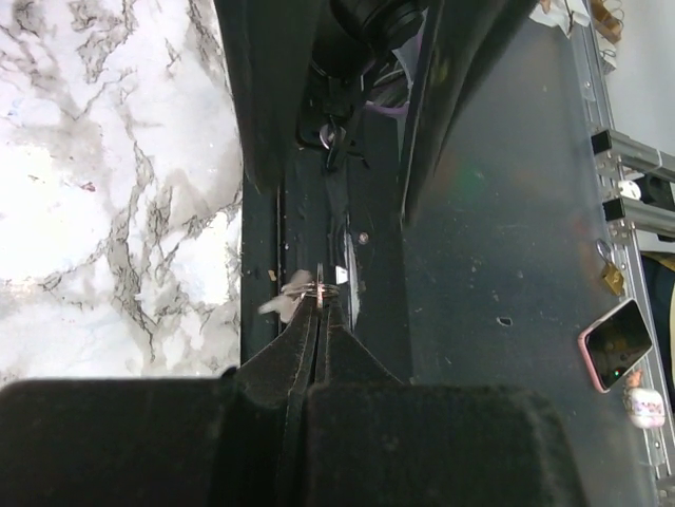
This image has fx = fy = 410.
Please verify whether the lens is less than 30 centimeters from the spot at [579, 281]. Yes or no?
No
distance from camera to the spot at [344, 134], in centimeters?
39 centimeters
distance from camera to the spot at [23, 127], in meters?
0.27 meters
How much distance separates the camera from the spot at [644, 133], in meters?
1.97 meters
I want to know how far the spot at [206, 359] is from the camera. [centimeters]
30 centimeters
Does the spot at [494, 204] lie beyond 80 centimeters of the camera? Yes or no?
No
